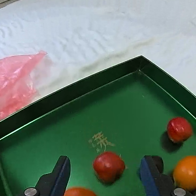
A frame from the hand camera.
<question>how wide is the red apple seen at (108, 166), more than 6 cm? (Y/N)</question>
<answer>N</answer>
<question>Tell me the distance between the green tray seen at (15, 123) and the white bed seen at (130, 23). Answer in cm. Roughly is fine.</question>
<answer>42</answer>
